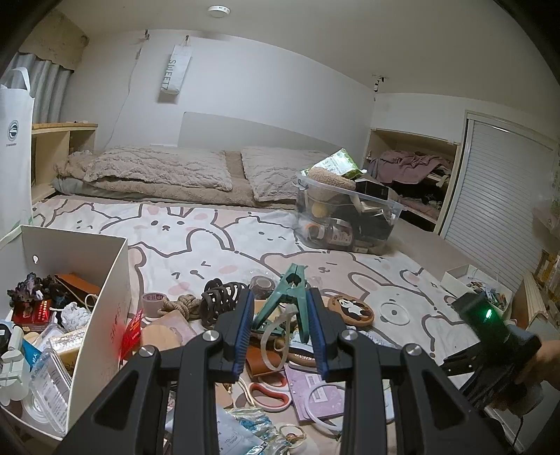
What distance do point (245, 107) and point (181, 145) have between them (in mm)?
443

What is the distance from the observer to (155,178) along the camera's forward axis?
0.739m

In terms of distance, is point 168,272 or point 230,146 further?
point 230,146

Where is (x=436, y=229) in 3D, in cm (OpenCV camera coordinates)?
(97.8, -6.3, 105.6)

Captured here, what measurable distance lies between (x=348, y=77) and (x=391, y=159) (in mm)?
722

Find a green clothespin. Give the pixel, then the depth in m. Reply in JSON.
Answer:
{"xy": [288, 297], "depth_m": 0.120}

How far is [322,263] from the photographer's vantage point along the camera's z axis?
0.591 m

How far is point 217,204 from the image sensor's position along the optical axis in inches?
34.46

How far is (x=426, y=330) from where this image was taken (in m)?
0.352

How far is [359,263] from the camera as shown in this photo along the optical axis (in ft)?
2.066

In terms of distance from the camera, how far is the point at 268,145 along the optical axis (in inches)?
50.05

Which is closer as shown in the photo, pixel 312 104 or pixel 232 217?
pixel 232 217

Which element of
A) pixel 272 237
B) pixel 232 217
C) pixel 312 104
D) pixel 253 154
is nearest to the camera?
pixel 272 237

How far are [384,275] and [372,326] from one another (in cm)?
25.2

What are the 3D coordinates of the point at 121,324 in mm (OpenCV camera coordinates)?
(-213, 116, 218)

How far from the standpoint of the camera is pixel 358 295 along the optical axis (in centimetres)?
46.6

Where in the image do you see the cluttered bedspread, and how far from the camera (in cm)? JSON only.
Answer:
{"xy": [217, 241], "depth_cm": 56.3}

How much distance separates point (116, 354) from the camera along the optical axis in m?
0.173

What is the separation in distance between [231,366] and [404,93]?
183.6 cm
